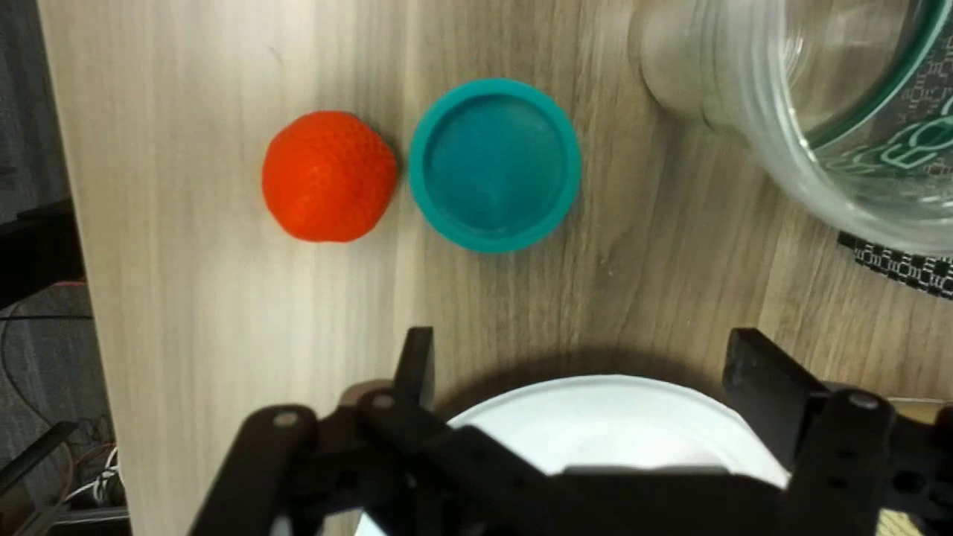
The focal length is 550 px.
- How many m is the dimpled red-orange ball from the camera along each axis? The axes are x right, y down, z forward; give signed x, y, z.
= -0.046, -0.029, 0.166
